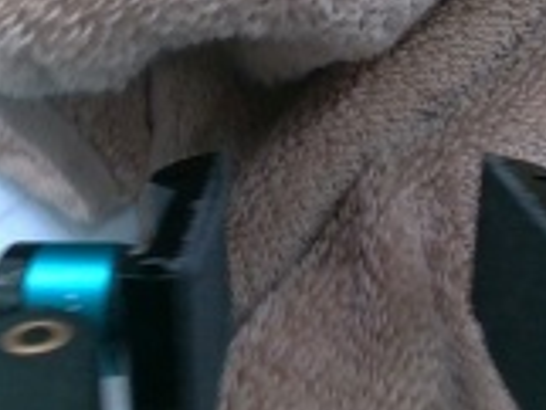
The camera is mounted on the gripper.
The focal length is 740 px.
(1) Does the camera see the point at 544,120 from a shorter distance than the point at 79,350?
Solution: no
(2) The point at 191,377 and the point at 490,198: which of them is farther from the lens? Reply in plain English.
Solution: Of the point at 191,377 and the point at 490,198, the one farther from the camera is the point at 490,198.
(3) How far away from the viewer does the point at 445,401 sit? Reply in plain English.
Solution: Along the camera's viewing axis, the point at 445,401 is 4.0 in out.
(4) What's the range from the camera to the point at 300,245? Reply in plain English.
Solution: Measured from the camera, the point at 300,245 is 4.6 in away.
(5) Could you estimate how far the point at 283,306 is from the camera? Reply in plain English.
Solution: The depth of the point at 283,306 is 4.5 in.
